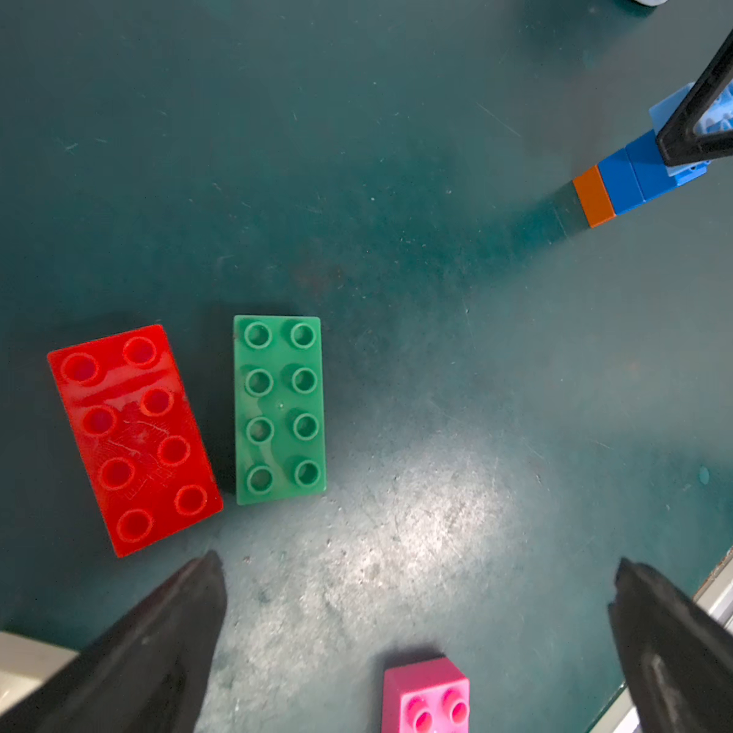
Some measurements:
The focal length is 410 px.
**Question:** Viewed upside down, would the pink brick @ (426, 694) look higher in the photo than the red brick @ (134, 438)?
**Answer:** yes

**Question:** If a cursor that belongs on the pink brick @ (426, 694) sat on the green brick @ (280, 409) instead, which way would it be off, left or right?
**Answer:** left

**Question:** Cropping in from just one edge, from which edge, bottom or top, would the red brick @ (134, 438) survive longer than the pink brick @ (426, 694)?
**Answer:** bottom

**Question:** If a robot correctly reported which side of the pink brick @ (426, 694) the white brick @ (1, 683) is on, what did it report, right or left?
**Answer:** left

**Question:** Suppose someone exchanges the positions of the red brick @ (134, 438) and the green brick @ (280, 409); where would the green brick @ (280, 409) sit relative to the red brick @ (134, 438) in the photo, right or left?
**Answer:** left

